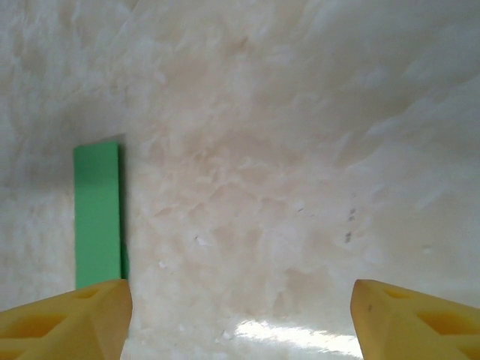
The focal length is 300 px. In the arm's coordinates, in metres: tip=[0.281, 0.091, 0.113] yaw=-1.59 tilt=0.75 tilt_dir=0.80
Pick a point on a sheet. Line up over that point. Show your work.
Sheet: at (97, 214)
Going straight down, the gripper lands at: (336, 246)
Error right in the image ≈ -0.241 m
Error up in the image ≈ 0.010 m
Image right, in the arm's axes = (cos(yaw), sin(yaw)) = (cos(-1.59), sin(-1.59)) = (-0.019, -1.000)
Image up, in the arm's axes = (-sin(yaw), cos(yaw)) = (1.000, -0.019)
Move = error right × image right + error up × image up = -0.241 × (-0.019, -1.000) + 0.010 × (1.000, -0.019) = (0.015, 0.241) m
Goal = tip + move = (0.281, 0.091) + (0.015, 0.241) = (0.296, 0.332) m
Distance to move = √(0.015² + 0.241²) = 0.241 m
Already lined up (within 0.02 m)? 0.241 ≥ 0.02, so no
